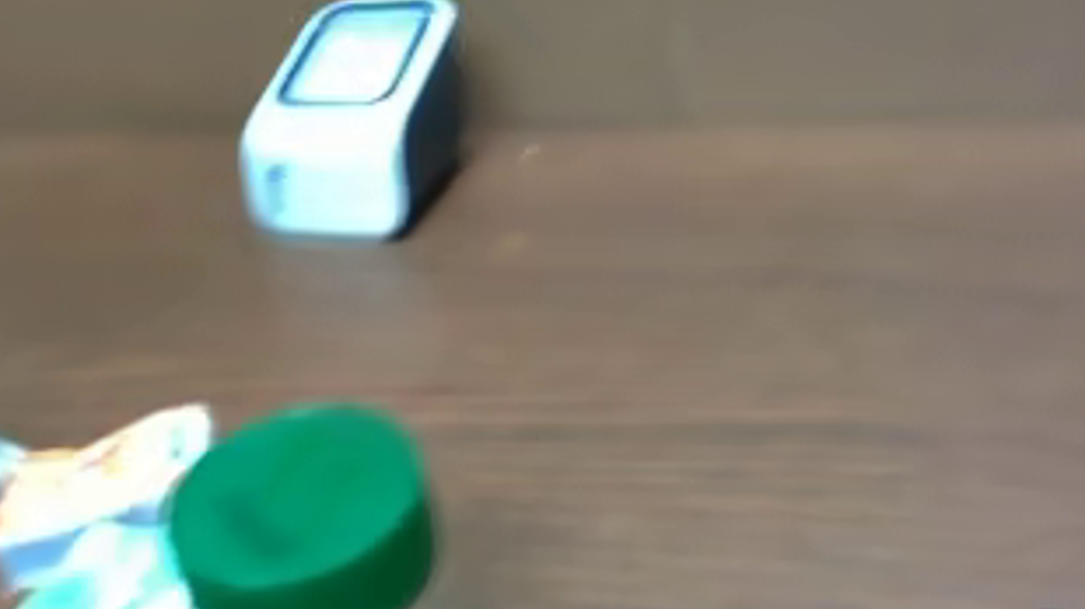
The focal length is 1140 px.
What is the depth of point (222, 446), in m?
0.298
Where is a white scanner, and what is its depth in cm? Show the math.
Location: (355, 113)
Edge pixels: (250, 117), (463, 117)
Apparent size = 463 - 250 = 213 px
True size ≈ 11.1 cm
Distance = focal length × true size / apparent size = 1140 × 11.1 / 213 = 59.4 cm
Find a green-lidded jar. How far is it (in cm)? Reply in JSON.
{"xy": [327, 589], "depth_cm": 25.1}
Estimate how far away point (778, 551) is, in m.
0.342
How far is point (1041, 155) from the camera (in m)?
0.527
